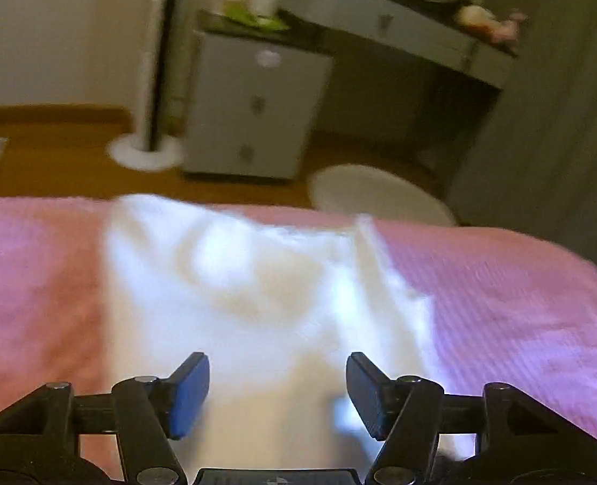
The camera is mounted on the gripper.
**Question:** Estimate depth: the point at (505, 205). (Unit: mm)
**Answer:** roughly 1421 millimetres

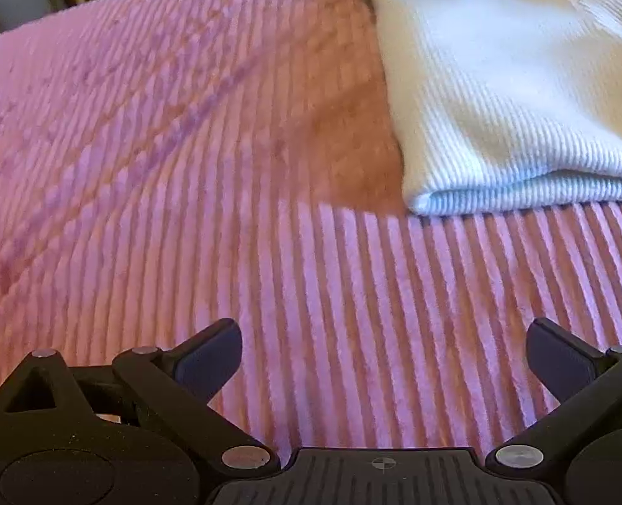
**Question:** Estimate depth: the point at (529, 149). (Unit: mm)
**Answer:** roughly 214 millimetres

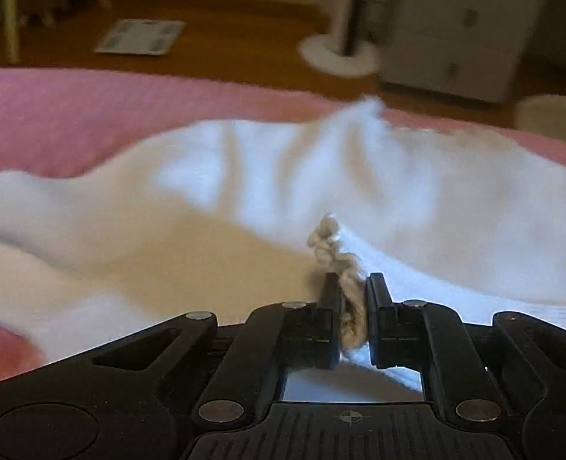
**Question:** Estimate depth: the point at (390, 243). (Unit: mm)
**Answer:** roughly 267 millimetres

